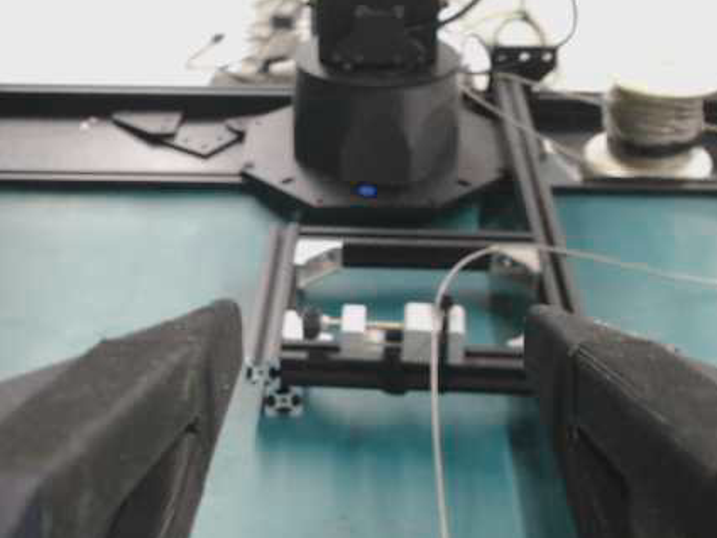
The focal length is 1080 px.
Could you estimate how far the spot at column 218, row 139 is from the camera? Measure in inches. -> It's about 34.9 in away.
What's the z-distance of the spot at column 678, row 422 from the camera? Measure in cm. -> The depth is 10.6 cm.
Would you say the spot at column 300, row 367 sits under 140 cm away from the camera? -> yes
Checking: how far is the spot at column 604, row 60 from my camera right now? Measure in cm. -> I'd estimate 106.0 cm.
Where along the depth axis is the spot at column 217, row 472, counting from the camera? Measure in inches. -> About 21.4 in from the camera.
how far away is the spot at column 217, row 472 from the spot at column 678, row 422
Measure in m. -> 0.458 m or so.
